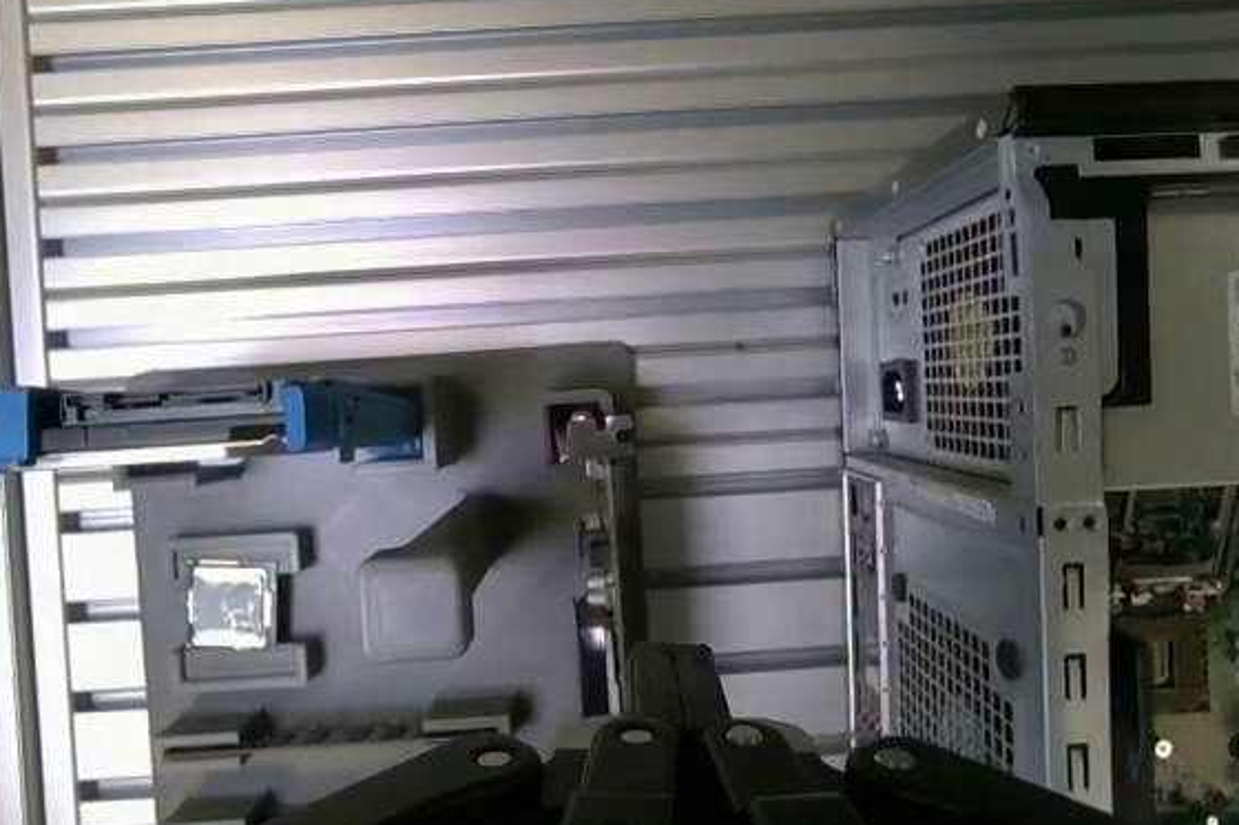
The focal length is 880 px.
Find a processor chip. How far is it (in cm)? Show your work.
Location: (233, 591)
Opposite edges: (231, 560), (231, 649)
Size in the image = 649 − 560 = 89 px
Physical size ≈ 3.7 cm
Distance from the camera = focal length × physical size / size in the image = 880 × 3.7 / 89 = 36.6 cm
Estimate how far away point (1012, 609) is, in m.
0.225
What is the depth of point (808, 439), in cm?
38.0
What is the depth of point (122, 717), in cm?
38.0
